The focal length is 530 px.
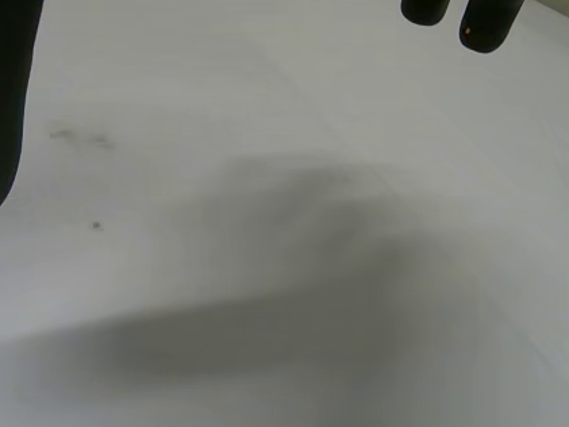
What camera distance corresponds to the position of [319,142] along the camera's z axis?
0.906 feet

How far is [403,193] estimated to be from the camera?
258mm

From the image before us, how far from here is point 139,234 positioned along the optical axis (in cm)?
20.1

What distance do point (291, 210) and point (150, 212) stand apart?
0.059 meters

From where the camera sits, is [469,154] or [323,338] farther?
[469,154]

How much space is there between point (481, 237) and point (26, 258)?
190 millimetres

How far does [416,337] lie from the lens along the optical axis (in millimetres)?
191

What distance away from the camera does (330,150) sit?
27.3 cm

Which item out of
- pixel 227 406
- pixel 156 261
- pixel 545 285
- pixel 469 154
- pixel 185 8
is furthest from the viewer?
pixel 185 8

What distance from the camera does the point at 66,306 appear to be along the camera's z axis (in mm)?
171

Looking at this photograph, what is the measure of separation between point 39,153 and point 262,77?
0.143 metres

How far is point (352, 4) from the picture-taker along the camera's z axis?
1.559ft

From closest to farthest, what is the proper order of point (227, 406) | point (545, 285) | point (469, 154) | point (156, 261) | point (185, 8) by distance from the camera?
1. point (227, 406)
2. point (156, 261)
3. point (545, 285)
4. point (469, 154)
5. point (185, 8)

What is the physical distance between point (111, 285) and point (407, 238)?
0.124 metres

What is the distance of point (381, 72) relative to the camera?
1.200 ft

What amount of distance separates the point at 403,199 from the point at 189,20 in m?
0.207

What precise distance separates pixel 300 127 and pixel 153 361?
0.158m

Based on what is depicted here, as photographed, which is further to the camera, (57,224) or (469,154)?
(469,154)

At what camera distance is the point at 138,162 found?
0.232m

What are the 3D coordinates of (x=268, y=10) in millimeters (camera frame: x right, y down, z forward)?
(-13, -162, 412)

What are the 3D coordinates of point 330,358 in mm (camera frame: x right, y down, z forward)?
(15, 47, 177)

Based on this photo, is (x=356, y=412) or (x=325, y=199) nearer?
(x=356, y=412)

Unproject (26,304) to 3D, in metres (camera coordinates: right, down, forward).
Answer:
(-0.082, 0.029, 0.167)
